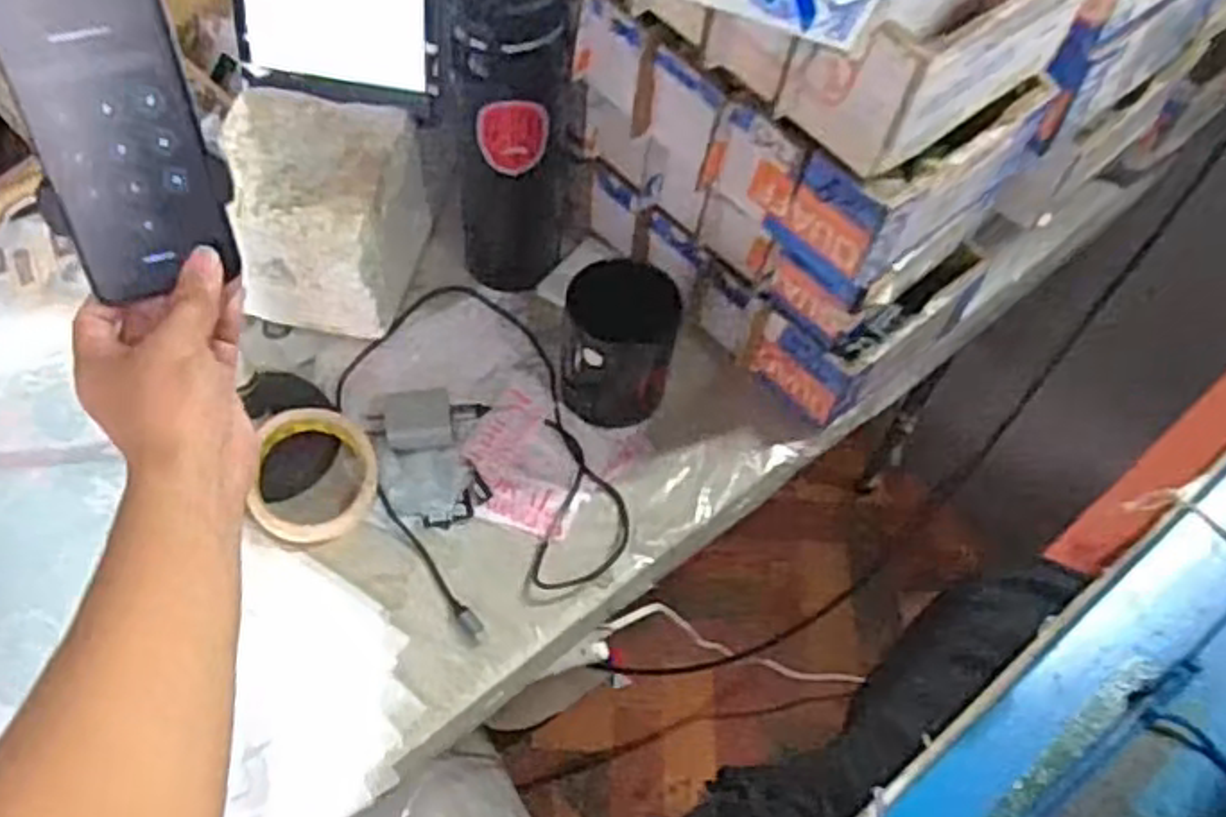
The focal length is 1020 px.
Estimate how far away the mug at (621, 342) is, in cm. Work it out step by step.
Edges: (621, 257), (621, 429)
True size ≈ 12.5 cm
Size in pixels = 429 - 257 = 172 px
Distance = focal length · true size / size in pixels = 1020 · 12.5 / 172 = 74.1 cm
